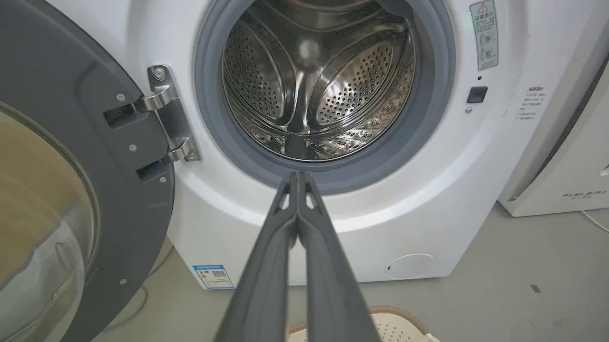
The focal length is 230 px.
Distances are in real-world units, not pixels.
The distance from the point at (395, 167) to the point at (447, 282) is 419 mm.
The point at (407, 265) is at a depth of 525 mm.
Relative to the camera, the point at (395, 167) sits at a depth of 379 mm.
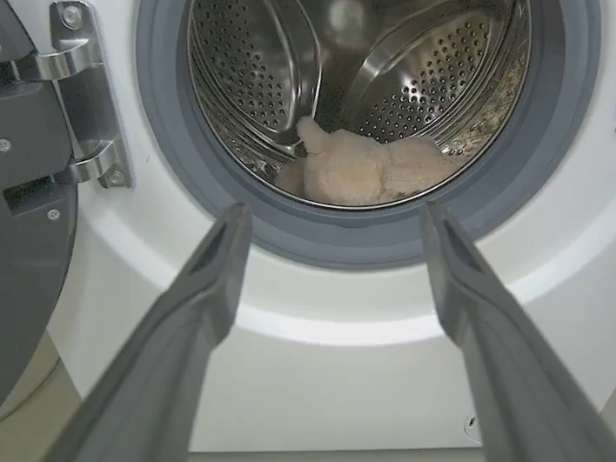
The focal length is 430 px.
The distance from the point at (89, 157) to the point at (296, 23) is 432 mm.
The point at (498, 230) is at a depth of 380 mm.
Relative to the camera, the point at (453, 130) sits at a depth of 682 mm.
